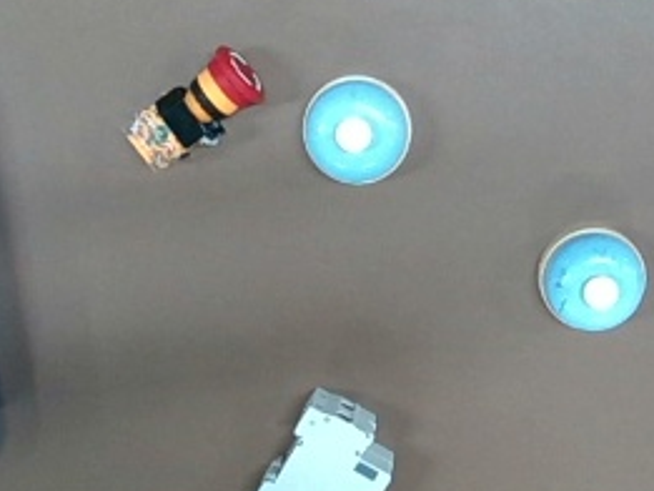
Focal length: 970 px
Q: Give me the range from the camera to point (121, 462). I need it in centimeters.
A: 64.4 cm.
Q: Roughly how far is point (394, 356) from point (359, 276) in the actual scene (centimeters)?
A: 5.6 cm.
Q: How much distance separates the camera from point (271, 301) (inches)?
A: 24.0 in.
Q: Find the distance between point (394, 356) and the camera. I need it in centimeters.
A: 60.7 cm.
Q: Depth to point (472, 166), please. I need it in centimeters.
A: 57.7 cm.
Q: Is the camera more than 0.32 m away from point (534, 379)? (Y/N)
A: Y.
